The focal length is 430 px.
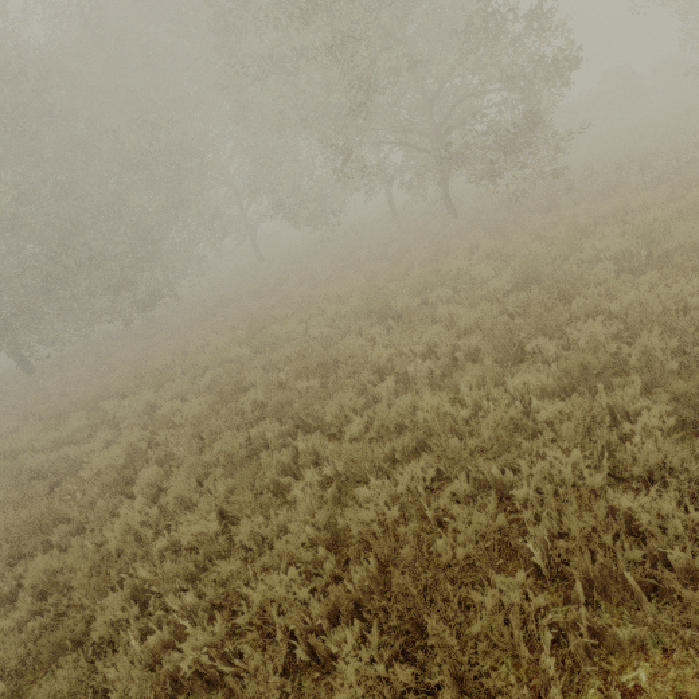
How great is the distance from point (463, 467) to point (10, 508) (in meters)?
6.91

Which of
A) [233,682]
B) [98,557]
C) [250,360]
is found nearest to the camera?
[233,682]

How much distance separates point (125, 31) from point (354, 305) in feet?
58.7

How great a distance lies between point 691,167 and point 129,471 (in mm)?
14525

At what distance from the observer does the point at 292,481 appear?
5381 millimetres

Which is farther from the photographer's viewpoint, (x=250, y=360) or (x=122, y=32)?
(x=122, y=32)

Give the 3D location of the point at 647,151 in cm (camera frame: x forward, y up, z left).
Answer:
(1294, 651, -978)

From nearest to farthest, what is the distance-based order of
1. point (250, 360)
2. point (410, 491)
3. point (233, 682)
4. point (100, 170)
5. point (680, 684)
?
point (680, 684) → point (233, 682) → point (410, 491) → point (250, 360) → point (100, 170)

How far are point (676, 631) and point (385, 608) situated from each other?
203 cm

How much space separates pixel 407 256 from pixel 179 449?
9.20m

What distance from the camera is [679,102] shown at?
76.5ft

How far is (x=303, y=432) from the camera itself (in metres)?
6.71

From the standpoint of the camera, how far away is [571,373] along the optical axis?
15.5 ft

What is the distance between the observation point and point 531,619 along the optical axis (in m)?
2.84

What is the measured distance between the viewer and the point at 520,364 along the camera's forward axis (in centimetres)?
572

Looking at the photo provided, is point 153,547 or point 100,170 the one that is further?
point 100,170

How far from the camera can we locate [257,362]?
32.2 ft

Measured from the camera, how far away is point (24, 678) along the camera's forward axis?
186 inches

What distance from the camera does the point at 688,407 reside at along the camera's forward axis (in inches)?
155

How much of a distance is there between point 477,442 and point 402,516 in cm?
104

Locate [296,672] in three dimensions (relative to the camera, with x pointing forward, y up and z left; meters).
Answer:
(3.52, -2.45, 0.38)

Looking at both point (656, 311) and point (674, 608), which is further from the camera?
point (656, 311)
